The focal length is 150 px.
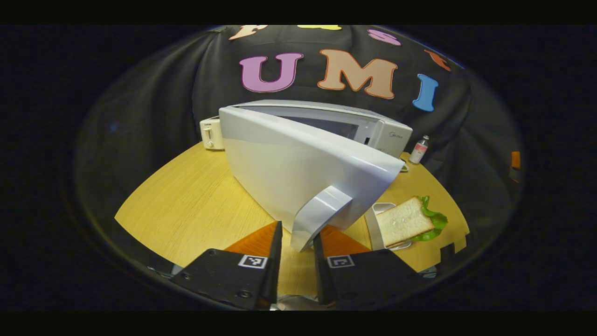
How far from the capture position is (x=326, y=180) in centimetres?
12.4

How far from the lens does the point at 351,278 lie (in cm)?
5.1

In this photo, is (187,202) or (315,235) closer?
(315,235)

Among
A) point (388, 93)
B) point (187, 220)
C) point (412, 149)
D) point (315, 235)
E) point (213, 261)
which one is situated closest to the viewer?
point (213, 261)

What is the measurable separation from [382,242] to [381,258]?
7.19 inches

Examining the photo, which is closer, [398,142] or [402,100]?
[398,142]

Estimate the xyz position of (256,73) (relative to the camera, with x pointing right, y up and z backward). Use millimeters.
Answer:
(-197, 525, -540)

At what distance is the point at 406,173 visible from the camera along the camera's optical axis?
48.7 cm

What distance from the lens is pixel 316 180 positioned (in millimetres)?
134

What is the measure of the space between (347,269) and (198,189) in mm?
409

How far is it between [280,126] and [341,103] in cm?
57.0

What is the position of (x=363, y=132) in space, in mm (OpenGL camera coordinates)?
(143, 97, -297)

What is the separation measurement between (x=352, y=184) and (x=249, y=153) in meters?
0.168

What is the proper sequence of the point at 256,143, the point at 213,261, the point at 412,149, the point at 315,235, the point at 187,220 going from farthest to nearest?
the point at 412,149 → the point at 187,220 → the point at 256,143 → the point at 315,235 → the point at 213,261

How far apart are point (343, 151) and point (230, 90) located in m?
0.774

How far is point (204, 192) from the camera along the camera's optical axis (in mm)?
337

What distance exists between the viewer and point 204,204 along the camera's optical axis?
0.297 meters

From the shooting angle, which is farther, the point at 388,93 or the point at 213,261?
the point at 388,93

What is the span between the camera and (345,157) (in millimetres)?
102

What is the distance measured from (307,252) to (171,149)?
2.851ft

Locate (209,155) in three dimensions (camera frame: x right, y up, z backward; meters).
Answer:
(-0.351, 0.069, -0.513)

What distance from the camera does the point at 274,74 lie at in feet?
1.763

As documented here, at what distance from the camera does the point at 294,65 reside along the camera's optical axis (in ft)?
1.634
